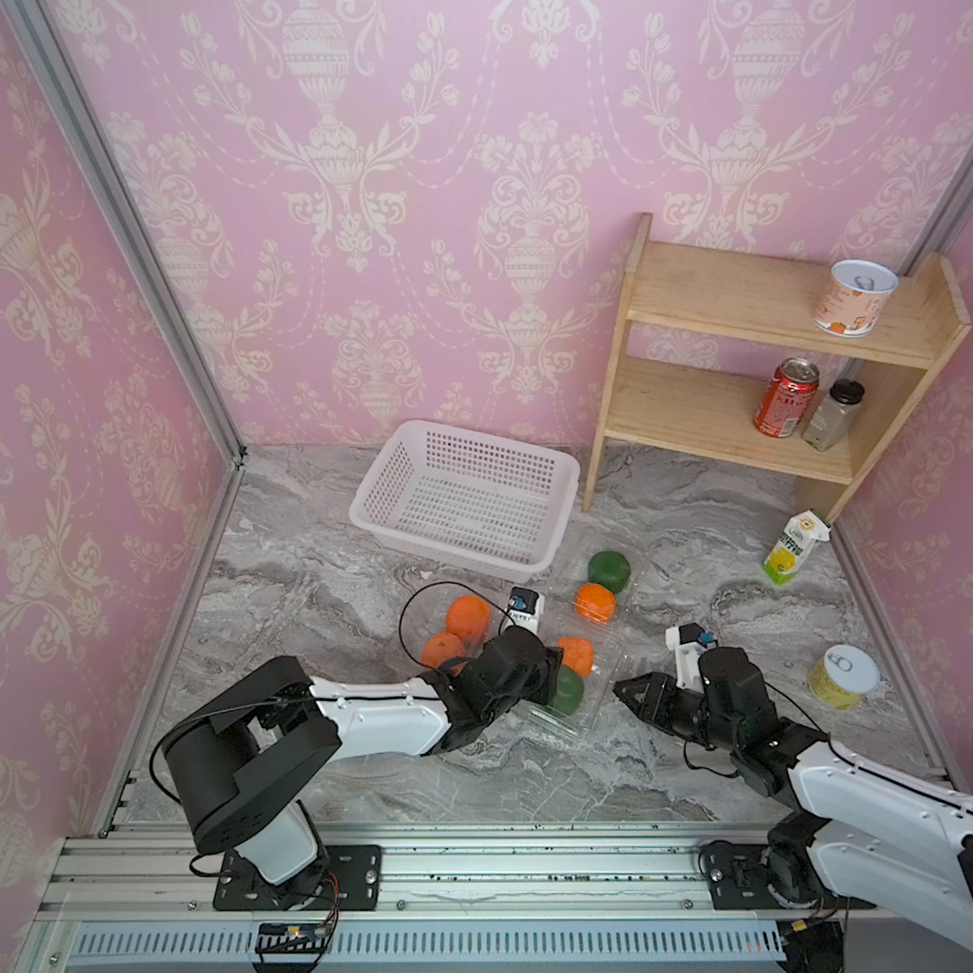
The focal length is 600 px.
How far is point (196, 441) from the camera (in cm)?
113.8
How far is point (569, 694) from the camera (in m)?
0.844
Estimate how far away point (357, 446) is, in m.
1.243
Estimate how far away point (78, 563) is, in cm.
81.4
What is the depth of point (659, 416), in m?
0.985
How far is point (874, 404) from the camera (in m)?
0.878
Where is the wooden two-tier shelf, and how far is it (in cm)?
(896, 323), 77.6 cm
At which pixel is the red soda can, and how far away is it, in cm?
(790, 392), 87.3 cm
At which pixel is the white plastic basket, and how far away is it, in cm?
(449, 492), 114.7 cm
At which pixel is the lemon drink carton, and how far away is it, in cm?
(807, 529), 93.5 cm
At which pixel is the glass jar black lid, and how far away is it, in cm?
(825, 430), 90.1 cm
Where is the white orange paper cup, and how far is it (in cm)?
(850, 306), 72.6 cm
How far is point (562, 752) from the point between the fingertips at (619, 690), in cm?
11.9
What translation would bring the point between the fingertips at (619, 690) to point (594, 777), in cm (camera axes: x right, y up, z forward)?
-4.1, -11.0, -3.7
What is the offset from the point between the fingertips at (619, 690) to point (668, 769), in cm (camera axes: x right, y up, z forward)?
6.3, -10.2, -2.9
